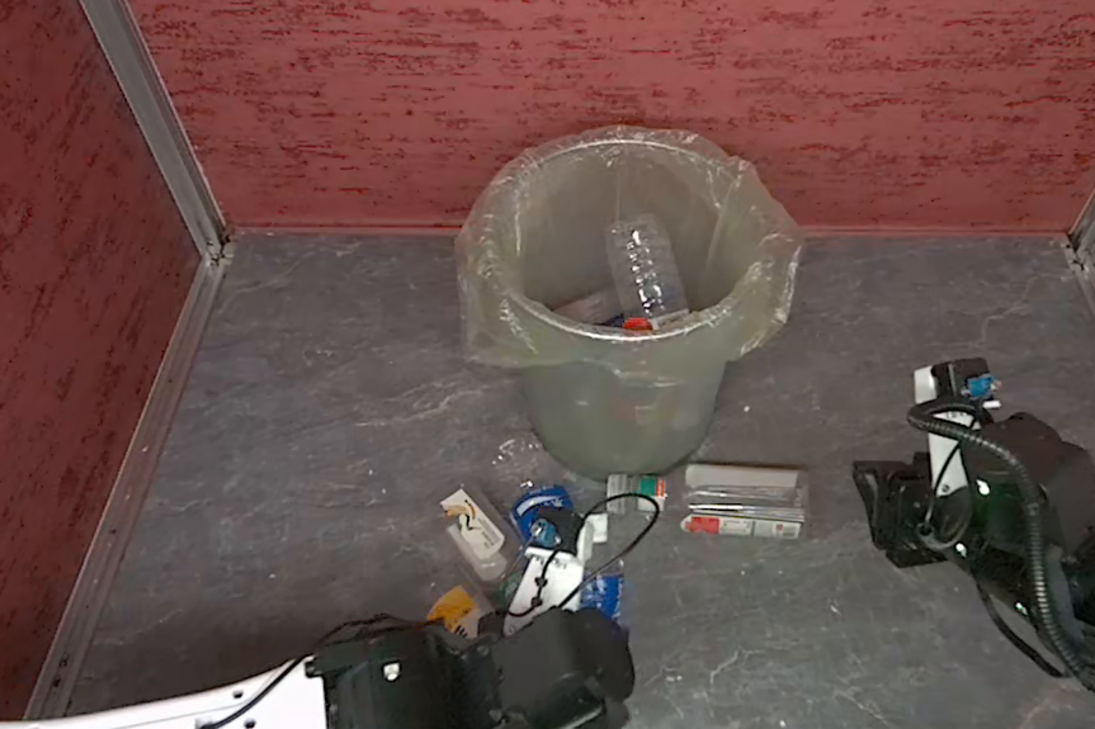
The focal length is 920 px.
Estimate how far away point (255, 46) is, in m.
1.048
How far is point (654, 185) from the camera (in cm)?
95.2
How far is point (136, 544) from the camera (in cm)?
96.6
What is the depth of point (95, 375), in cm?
102.5
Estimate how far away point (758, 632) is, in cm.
90.2
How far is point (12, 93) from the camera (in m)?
0.865
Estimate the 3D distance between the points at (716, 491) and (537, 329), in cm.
31.7
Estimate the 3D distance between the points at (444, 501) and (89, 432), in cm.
41.8
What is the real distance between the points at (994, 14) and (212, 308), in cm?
100.8
